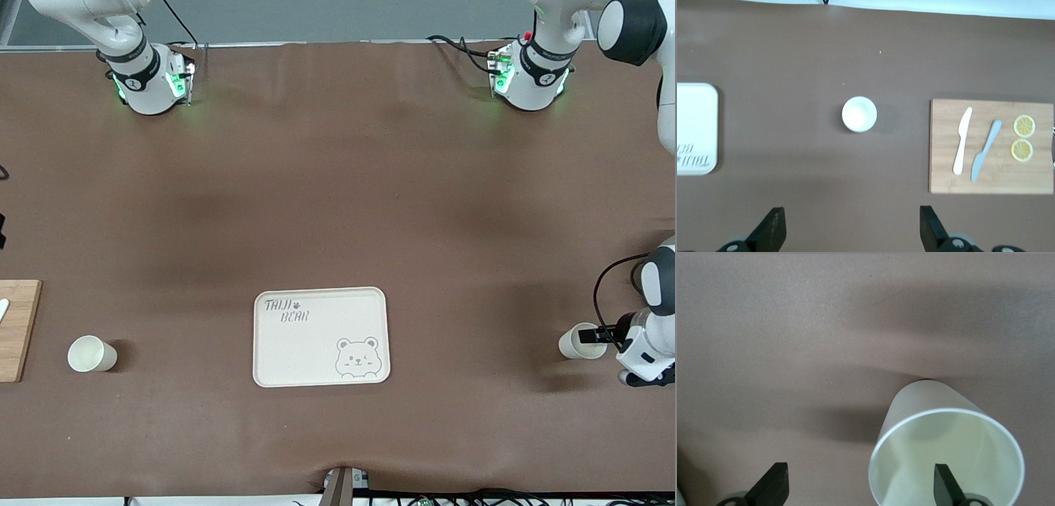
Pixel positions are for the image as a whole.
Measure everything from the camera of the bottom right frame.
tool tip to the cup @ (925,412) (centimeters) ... 8
